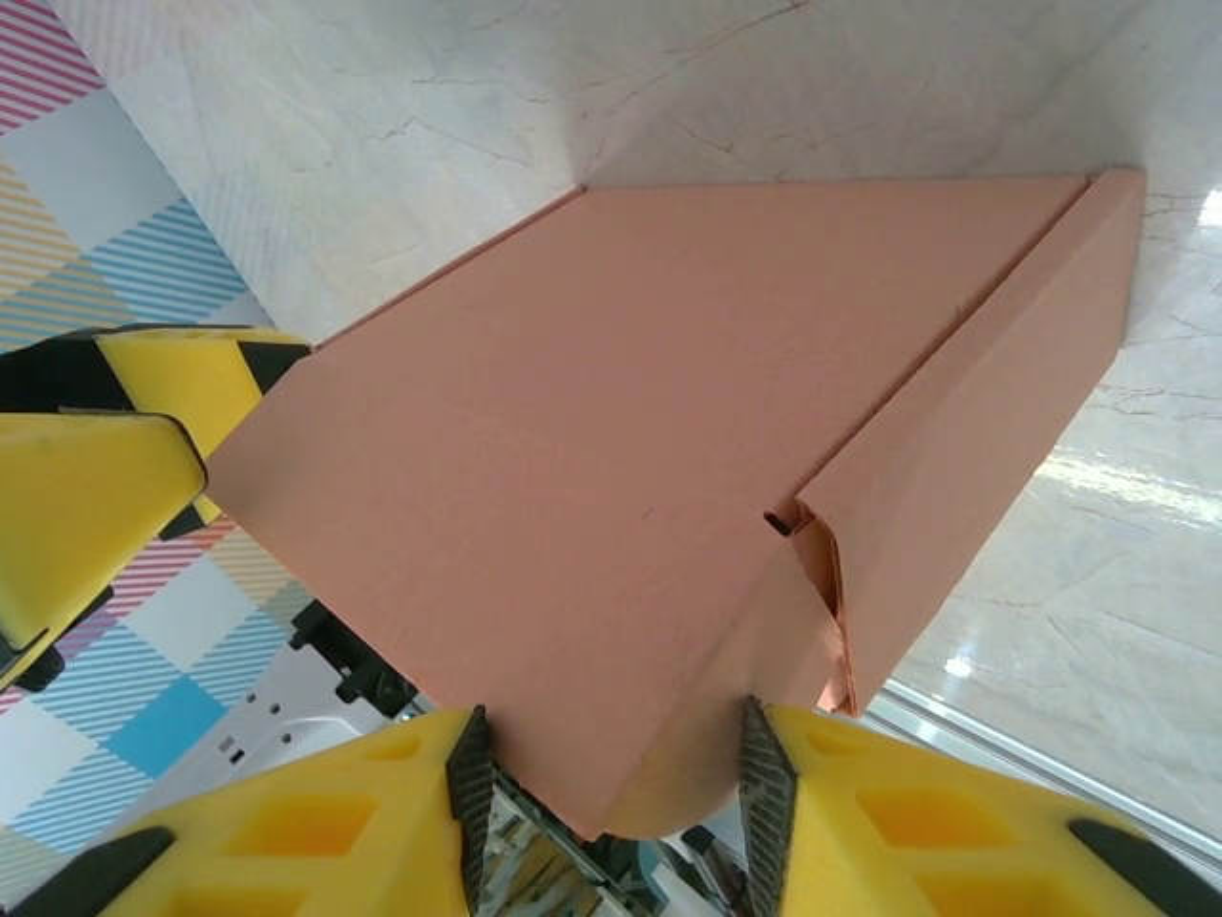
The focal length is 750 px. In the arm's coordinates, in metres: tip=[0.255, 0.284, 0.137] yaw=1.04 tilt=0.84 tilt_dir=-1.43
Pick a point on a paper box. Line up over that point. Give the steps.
Paper box: pixel (669, 459)
Where the gripper would land: (1035, 235)
Offset right in the image ≈ -0.021 m
Offset up in the image ≈ 0.005 m, ignoring height (the point only appears below the landing spot because of the viewpoint)
Image right, in the arm's axes = (cos(yaw), sin(yaw)) = (cos(1.04), sin(1.04)) = (0.506, 0.862)
Image up, in the arm's axes = (-sin(yaw), cos(yaw)) = (-0.862, 0.506)
Move = offset right × image right + offset up × image up = -0.021 × (0.506, 0.862) + 0.005 × (-0.862, 0.506) = (-0.015, -0.016) m
New position = tip + move = (0.255, 0.284) + (-0.015, -0.016) = (0.240, 0.268) m
Distance to move = √((-0.015)² + (-0.016)²) = 0.022 m
Lined up to begin with (within 0.02 m)? 0.022 ≥ 0.02, so no
